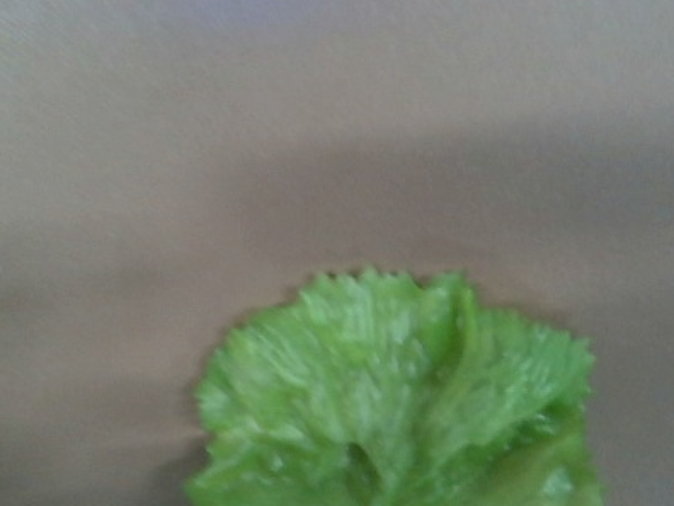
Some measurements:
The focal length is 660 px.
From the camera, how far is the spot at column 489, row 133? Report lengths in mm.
173mm
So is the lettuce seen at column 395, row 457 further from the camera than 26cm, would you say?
Nope
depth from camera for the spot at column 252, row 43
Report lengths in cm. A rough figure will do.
16cm
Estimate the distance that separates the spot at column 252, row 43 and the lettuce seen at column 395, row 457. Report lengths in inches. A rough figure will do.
4in
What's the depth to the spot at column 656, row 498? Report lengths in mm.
204mm
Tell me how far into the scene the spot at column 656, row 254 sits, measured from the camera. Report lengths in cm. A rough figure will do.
18cm
